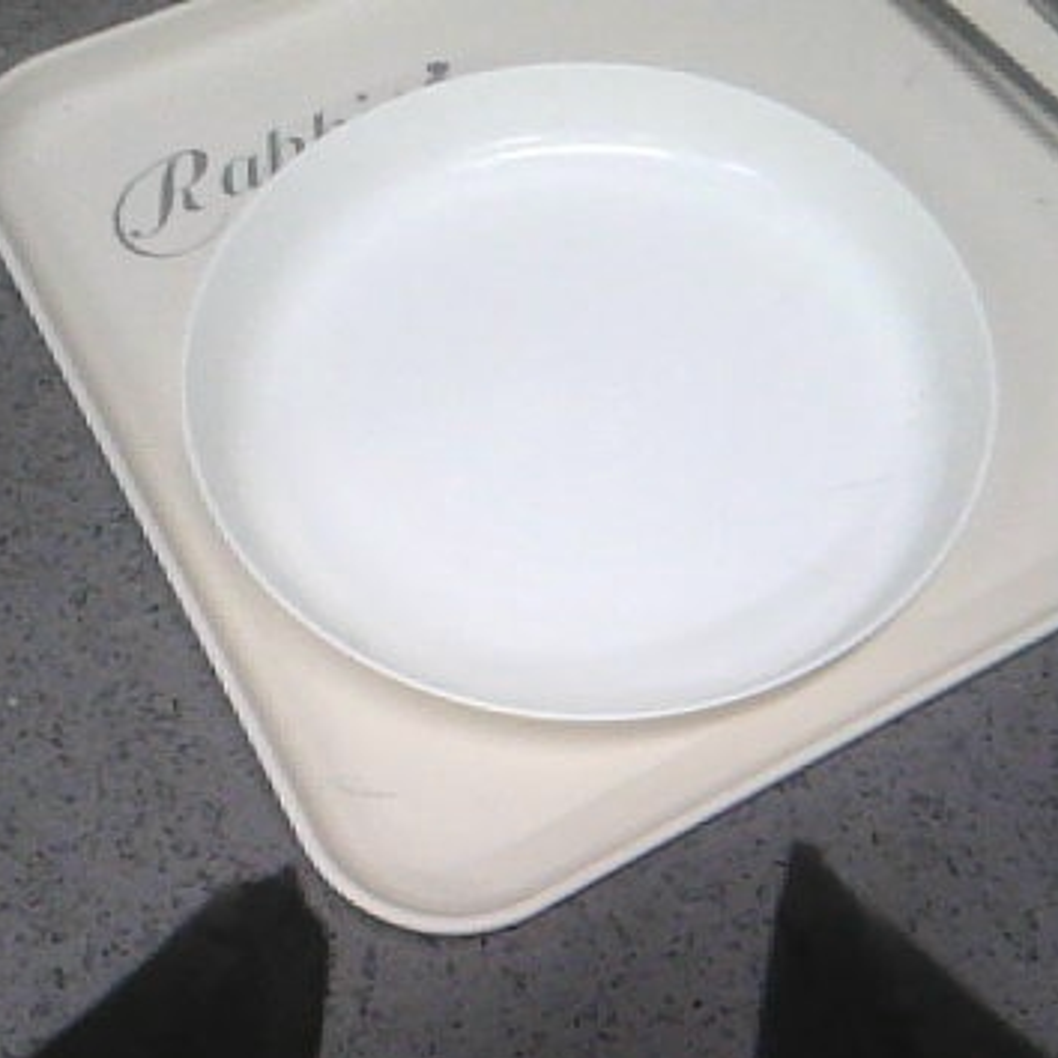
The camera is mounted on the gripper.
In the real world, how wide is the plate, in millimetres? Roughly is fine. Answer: It's about 184mm across.
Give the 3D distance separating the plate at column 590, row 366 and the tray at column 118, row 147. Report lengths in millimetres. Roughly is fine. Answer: Straight line: 144mm.
